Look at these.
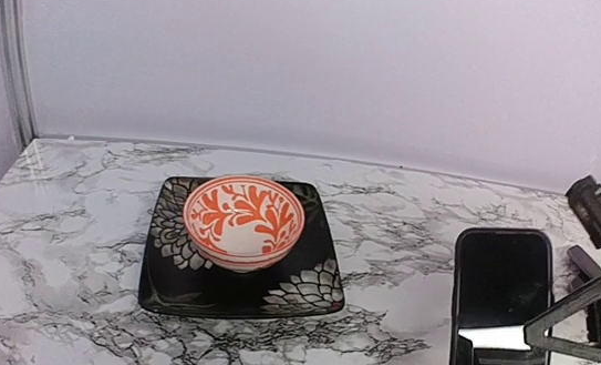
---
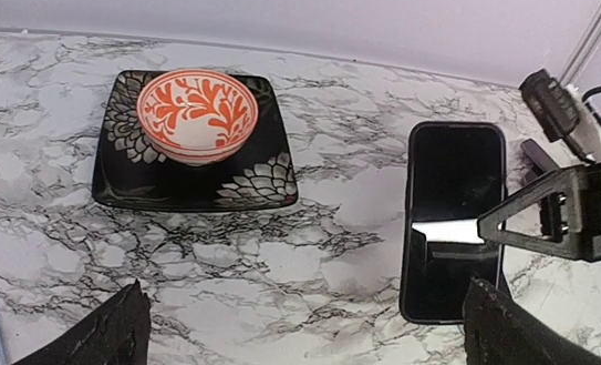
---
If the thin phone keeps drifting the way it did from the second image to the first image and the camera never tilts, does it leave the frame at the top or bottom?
Bottom.
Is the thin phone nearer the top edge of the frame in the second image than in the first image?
Yes.
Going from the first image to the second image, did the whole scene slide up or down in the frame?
Up.
